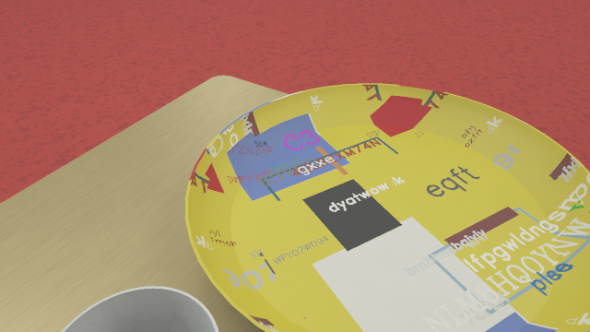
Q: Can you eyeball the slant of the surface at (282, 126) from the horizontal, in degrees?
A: 45°
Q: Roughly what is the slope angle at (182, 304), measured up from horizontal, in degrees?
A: 86°
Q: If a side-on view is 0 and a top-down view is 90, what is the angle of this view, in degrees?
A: 38°
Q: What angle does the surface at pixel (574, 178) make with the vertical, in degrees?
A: 35°
